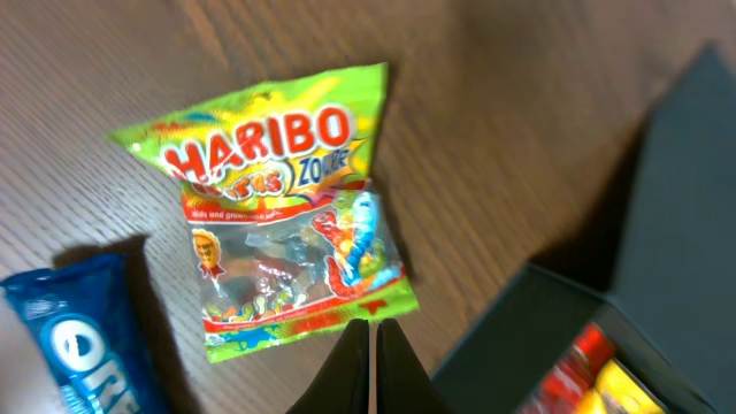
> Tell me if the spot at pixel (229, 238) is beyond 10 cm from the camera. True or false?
True.
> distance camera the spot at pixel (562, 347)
Roughly 22.5 cm.
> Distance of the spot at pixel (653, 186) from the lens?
Roughly 26.4 cm.
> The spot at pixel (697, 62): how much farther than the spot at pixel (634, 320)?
Roughly 7.0 cm.
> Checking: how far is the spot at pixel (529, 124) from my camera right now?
Roughly 27.4 cm.
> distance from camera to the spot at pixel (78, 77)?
Roughly 21.0 cm.
